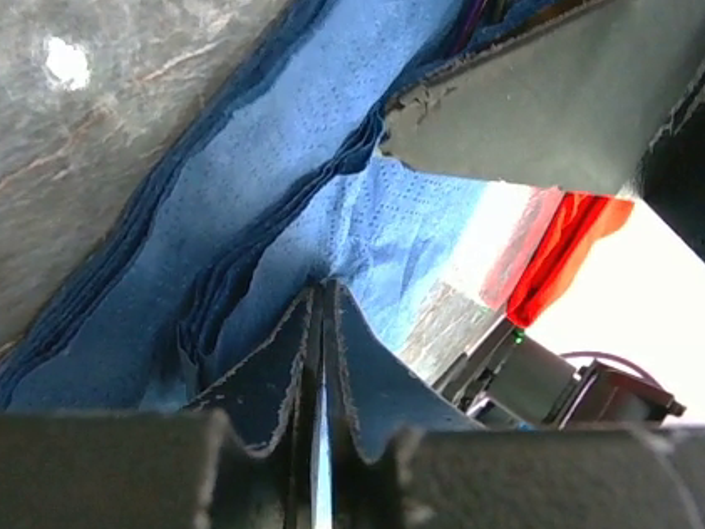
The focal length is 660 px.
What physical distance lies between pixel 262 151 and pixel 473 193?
0.300 feet

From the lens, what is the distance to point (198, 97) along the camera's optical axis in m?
0.083

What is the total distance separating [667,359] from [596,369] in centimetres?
35.6

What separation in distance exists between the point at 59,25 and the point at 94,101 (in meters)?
0.010

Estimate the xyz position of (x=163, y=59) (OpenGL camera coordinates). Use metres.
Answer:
(-0.022, 0.024, -0.074)

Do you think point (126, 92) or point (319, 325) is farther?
point (319, 325)

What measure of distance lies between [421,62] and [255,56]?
0.046 m

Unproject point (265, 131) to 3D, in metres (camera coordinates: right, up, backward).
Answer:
(-0.013, 0.020, -0.095)

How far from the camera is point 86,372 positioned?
89 millimetres

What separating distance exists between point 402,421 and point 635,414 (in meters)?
0.461

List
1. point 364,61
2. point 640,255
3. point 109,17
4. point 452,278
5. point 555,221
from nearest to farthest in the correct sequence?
point 109,17 → point 364,61 → point 452,278 → point 555,221 → point 640,255

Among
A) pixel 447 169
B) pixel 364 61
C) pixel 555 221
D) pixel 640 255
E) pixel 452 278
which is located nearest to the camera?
pixel 364 61

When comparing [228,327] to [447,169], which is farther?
[447,169]

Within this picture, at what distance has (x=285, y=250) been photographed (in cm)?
11.5

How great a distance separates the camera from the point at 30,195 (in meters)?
0.070

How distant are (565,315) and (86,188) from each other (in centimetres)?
83.7

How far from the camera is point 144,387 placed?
0.102m

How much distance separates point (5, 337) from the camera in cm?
7.9

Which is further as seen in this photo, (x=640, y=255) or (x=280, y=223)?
(x=640, y=255)

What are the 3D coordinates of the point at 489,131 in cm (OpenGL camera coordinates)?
(2.8, 2.7, -13.3)

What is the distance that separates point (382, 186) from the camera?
13.6 centimetres

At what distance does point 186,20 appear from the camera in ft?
0.242

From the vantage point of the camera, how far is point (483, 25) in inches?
5.10
